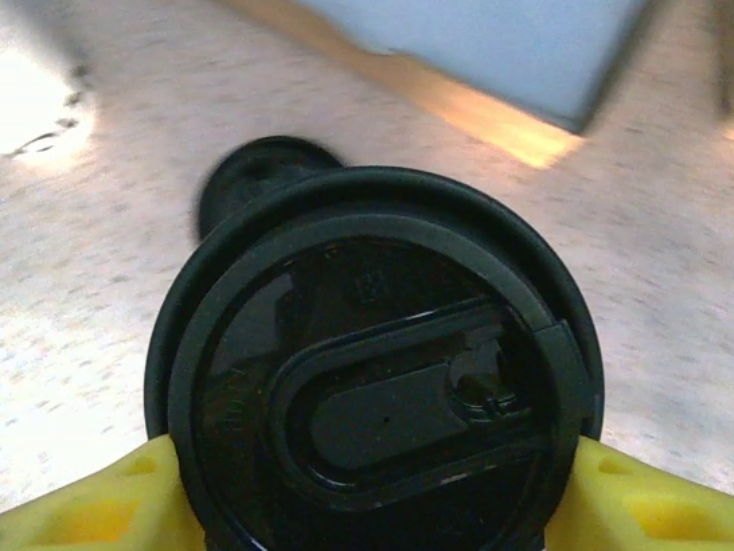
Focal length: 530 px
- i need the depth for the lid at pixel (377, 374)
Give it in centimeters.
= 8.8
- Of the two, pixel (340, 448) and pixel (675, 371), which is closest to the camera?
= pixel (340, 448)
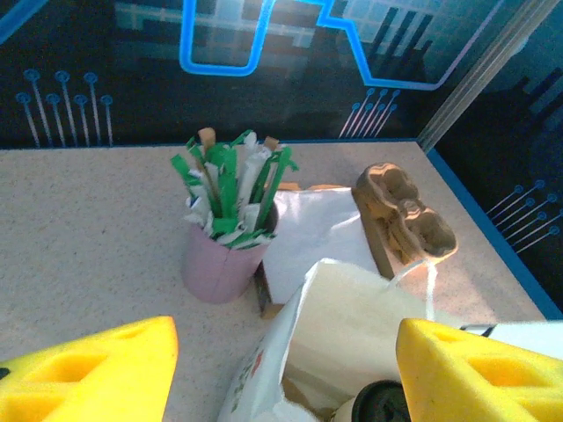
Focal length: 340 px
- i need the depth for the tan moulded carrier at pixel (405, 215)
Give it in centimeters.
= 61.8
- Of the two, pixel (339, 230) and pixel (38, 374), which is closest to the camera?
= pixel (38, 374)
